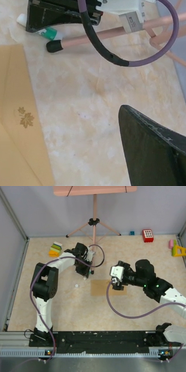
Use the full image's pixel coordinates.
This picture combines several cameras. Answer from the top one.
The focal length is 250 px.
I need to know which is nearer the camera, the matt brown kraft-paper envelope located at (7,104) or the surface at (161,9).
the matt brown kraft-paper envelope located at (7,104)
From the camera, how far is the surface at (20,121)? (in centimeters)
~36 centimeters
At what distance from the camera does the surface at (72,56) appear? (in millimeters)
~439 millimeters
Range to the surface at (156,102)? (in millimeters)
~554 millimeters
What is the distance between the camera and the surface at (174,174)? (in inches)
~3 inches
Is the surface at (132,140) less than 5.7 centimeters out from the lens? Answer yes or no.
no
